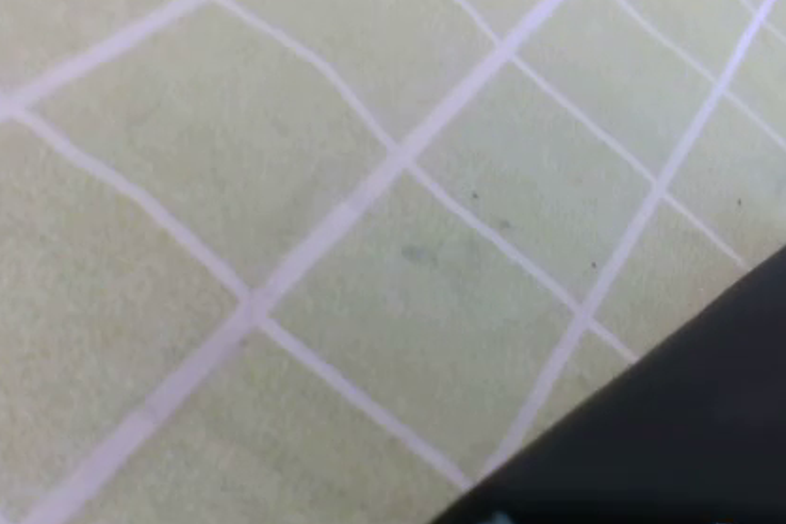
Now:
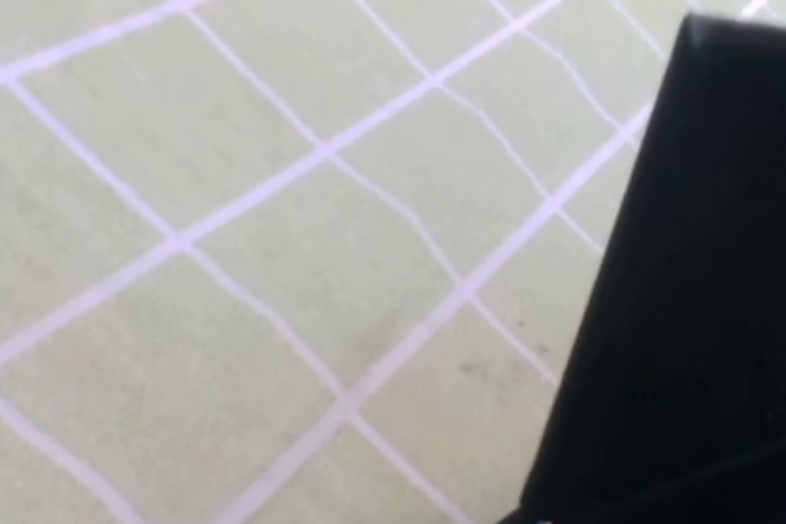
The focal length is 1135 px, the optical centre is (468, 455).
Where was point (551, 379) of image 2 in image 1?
[519, 260]
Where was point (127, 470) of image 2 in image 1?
out of view
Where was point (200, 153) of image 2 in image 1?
out of view
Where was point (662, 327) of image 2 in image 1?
moved
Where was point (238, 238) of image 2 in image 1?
[90, 99]
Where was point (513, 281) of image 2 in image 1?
[462, 144]
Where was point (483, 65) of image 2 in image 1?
out of view
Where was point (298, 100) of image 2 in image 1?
out of view
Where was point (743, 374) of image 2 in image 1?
moved
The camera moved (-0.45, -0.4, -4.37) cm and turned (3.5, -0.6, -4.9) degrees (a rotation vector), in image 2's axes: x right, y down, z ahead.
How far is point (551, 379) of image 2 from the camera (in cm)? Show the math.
Match in image 1: (519, 260)
Lens distortion: small
Corrected for the turn = (519, 260) rotated by (-3.5, 0.6, 4.9) degrees = (544, 336)
Shift in y = 336 - 379 = -43 px
Pixels from centre = 336 - 455 = -119 px
Depth = (focal length * move down - pixels from centre * move ahead) / shift = (1135 * (-0.4) - (-119) * (-4.37)) / (-43) = (-454 - 520.03) / (-43) = -974.03 / (-43) = 22.7 cm
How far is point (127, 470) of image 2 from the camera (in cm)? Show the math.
Match in image 1: out of view, so can't triangulate
Estimated depth ~ 16.4 cm
